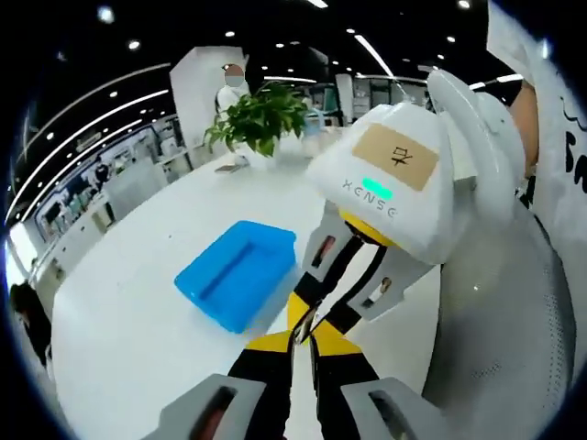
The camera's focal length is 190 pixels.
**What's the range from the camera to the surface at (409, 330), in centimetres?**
19.9 cm or so.

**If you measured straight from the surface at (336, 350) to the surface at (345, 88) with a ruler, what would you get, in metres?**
Straight line: 6.382 m.

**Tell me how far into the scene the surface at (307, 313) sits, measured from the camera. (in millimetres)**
Its depth is about 149 mm.

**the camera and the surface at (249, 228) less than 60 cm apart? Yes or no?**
Yes.

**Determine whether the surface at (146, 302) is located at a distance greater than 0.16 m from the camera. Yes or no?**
Yes.

